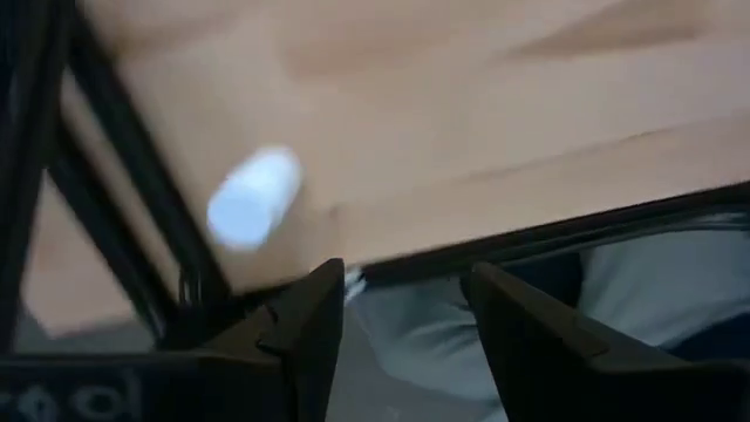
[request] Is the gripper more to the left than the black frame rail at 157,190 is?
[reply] No.
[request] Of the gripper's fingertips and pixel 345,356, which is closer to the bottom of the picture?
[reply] Pixel 345,356 is nearer the bottom of the picture than the gripper's fingertips.
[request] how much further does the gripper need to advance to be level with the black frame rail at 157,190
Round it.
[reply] Looks like 17 cm.
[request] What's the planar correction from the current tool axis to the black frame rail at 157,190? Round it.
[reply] You'd move 17 cm left and 2 cm down.
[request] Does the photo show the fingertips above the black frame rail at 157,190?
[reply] No.
